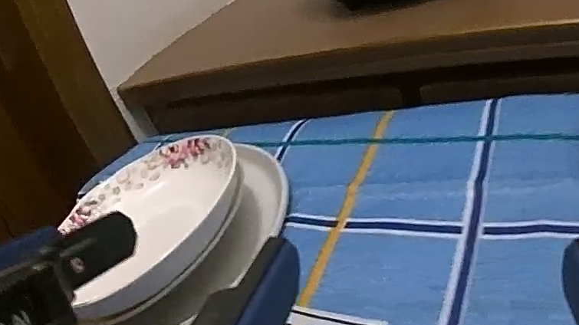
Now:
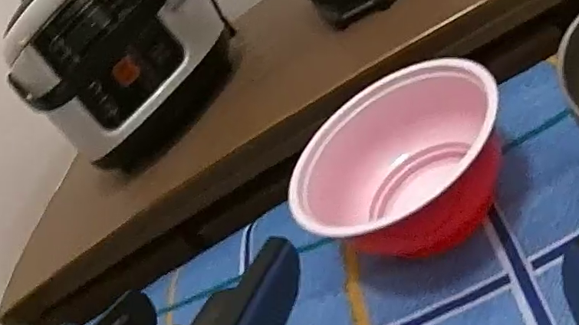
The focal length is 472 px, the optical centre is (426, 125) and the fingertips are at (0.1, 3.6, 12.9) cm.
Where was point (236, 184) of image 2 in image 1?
[491, 59]
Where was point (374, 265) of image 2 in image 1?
out of view
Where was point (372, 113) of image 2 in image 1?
out of view
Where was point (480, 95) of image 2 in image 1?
out of view
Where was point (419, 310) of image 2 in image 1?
out of view
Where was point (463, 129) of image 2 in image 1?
out of view
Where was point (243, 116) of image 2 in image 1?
[507, 7]
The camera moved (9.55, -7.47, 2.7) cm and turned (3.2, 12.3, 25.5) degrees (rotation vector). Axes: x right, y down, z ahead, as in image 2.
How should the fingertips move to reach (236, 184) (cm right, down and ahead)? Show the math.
In image 1: (491, 59)
Lens distortion: too large to triangulate
Estimated depth ≈ 32.9 cm
Right of the camera ≈ -14.1 cm
Down from the camera ≈ 4.4 cm
Offset = (right, down, depth) - fingertips = (-14.1, 4.4, 32.9) - (0.1, 3.6, 12.9) = (-14.2, 0.8, 20.0) cm
Would the fingertips close on that exact spot? no
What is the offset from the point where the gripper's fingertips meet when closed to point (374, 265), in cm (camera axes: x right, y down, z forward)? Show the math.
In image 1: out of view, so can't triangulate
Estimated depth ≈ 23.9 cm
Right of the camera ≈ -2.7 cm
Down from the camera ≈ 7.4 cm
Offset = (right, down, depth) - fingertips = (-2.7, 7.4, 23.9) - (0.1, 3.6, 12.9) = (-2.8, 3.8, 11.0) cm
Would the fingertips close on that exact spot? no
